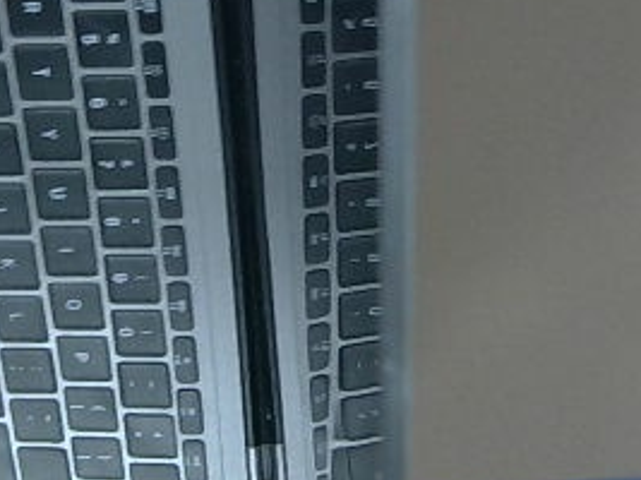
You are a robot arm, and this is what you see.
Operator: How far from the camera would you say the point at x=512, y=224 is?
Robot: Estimated at 36.4cm.
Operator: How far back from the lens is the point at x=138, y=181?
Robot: The point at x=138, y=181 sits about 33.8cm away.
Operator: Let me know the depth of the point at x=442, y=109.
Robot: Its depth is about 34.7cm.
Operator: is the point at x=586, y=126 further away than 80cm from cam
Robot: nope
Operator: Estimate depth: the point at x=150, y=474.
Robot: 39.5cm from the camera.
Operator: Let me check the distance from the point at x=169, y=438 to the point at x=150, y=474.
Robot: approx 1.8cm
